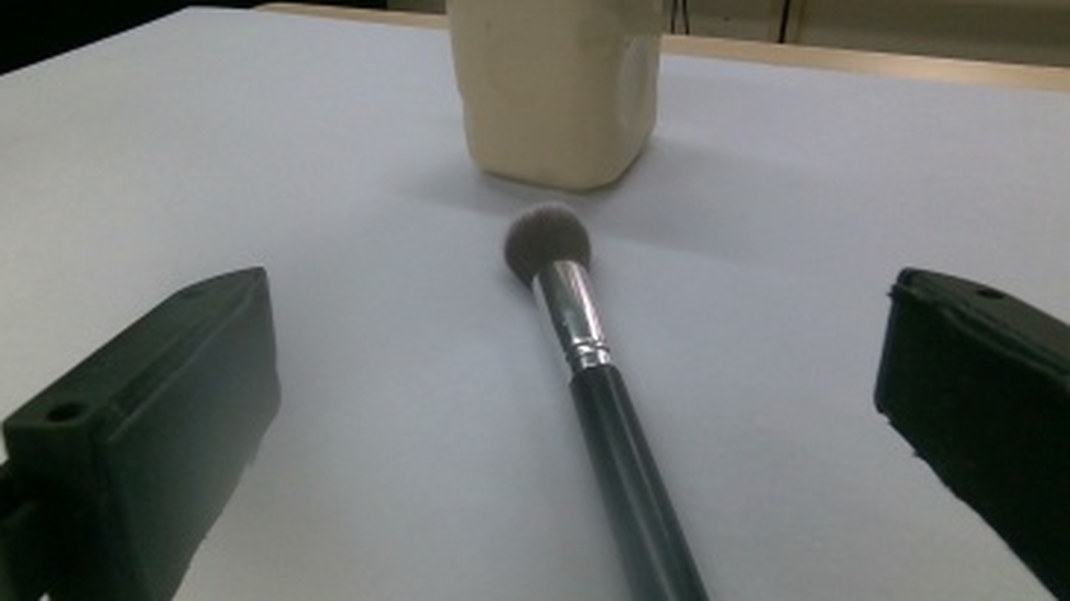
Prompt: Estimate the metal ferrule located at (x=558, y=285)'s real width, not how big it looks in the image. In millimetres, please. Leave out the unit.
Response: 17

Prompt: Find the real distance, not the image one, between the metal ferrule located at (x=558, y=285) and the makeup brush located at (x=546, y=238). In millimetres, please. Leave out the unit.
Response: 22

